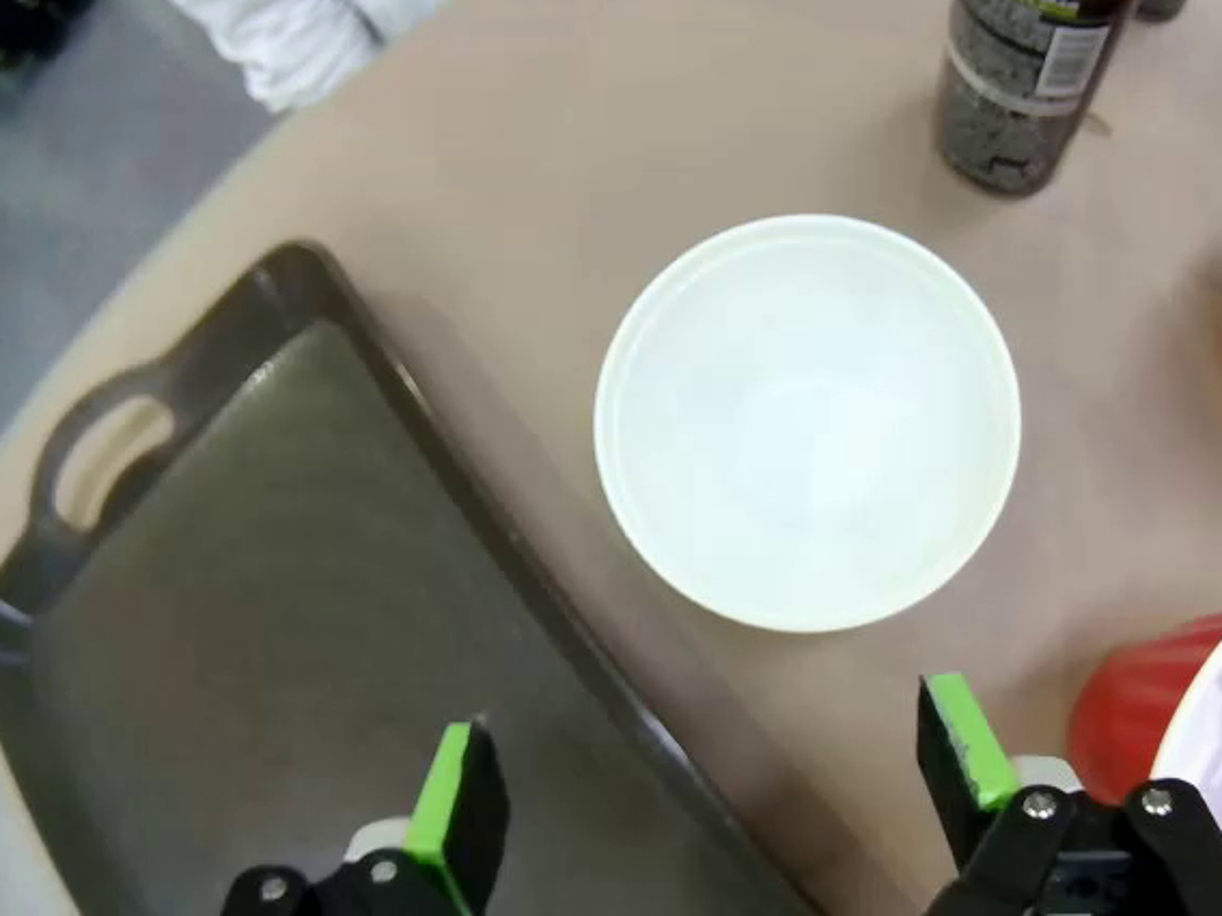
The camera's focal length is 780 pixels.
The white bowl located at x=809, y=410 width in centimetres?
Around 11.0 cm
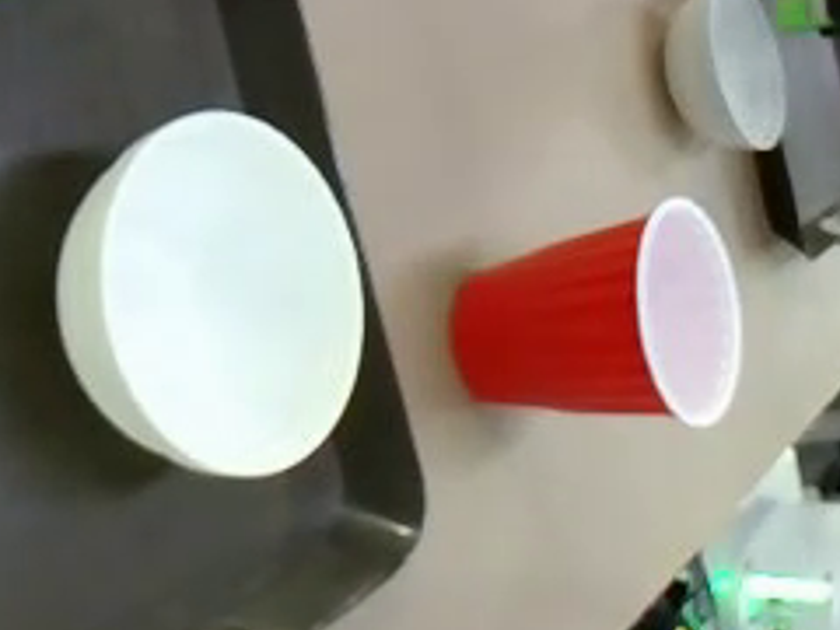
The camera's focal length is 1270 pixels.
The cup located at x=621, y=316 width in centimetres?
Around 7.5 cm
